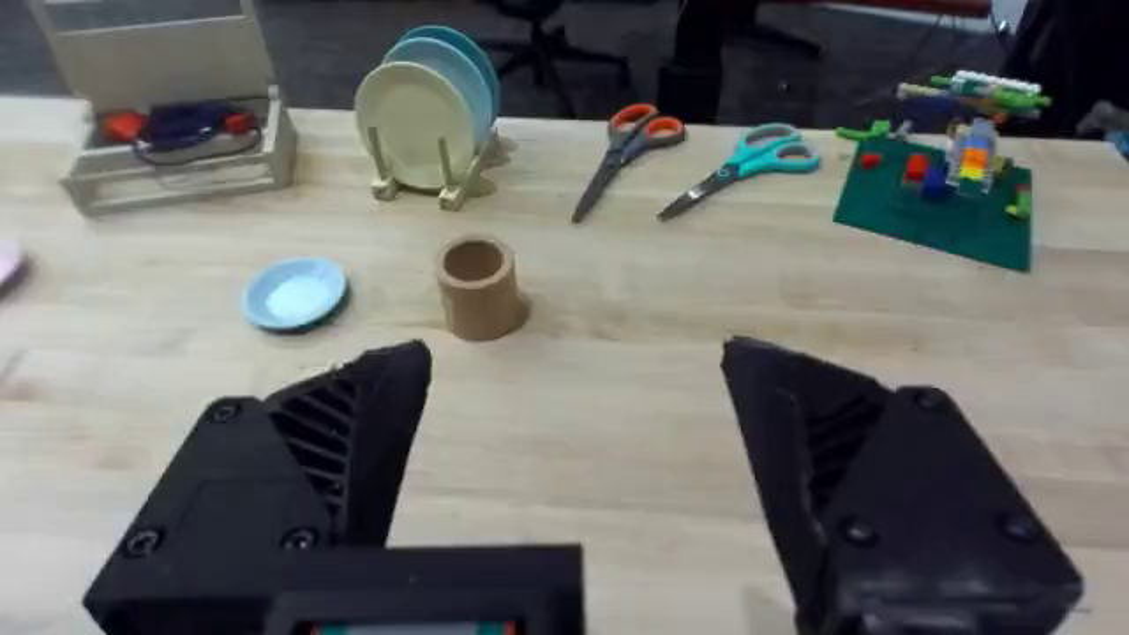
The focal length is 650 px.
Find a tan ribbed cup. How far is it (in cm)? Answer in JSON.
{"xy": [477, 272], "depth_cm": 50.3}
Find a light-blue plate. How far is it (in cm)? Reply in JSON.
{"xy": [295, 291], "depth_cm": 52.7}
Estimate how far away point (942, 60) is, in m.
2.570
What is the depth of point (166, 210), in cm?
60.6
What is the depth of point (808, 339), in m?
0.491
